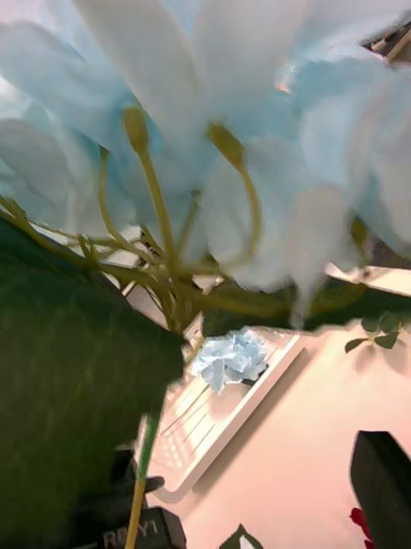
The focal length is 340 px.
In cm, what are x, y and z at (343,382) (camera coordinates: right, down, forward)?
(20.3, 15.2, 47.7)

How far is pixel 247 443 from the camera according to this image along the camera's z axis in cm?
53.5

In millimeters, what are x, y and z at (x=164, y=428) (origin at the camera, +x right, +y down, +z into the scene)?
(-78, 328, 720)

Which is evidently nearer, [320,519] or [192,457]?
[320,519]

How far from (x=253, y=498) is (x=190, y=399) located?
0.29m

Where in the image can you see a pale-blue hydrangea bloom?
[257,129]

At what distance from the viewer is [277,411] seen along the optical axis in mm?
534

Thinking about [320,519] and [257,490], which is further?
[257,490]

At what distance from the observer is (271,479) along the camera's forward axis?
0.46 metres

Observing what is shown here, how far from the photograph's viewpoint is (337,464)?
401 mm

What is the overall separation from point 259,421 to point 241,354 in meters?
0.12

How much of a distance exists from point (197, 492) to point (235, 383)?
7.64 inches

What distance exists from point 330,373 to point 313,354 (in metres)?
0.06

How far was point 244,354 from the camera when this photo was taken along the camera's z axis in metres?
0.53

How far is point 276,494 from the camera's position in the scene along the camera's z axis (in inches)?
17.01

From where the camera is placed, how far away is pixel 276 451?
0.48 metres

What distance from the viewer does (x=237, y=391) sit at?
626 mm

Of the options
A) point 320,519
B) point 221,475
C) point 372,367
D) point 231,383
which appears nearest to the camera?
point 320,519
